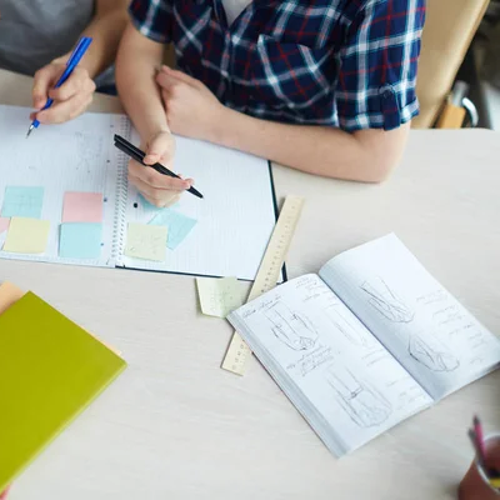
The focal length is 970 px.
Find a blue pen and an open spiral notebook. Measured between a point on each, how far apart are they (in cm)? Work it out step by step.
Blue pen: pixel (66, 73), depth: about 123.9 cm
Open spiral notebook: pixel (106, 175), depth: about 118.9 cm
Offset across the image: about 14.5 cm
Depth offset = 123.9 - 118.9 = 5.0 cm
Distance = sqrt(offset across the image^2 + depth offset^2) = sqrt(14.5^2 + 5.0^2) = 15.3 cm
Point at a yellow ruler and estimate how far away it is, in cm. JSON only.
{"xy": [266, 276], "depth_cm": 108.7}
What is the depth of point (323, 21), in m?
1.161
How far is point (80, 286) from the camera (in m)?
1.071
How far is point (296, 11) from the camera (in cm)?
117.1
